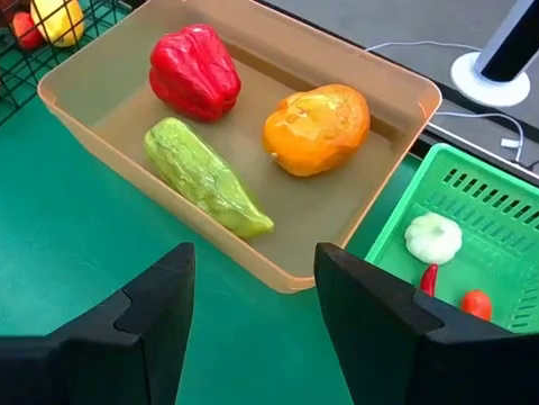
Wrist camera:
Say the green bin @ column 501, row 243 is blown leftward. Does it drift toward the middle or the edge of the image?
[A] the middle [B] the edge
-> [A] the middle
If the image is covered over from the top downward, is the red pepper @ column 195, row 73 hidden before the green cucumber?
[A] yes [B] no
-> [A] yes
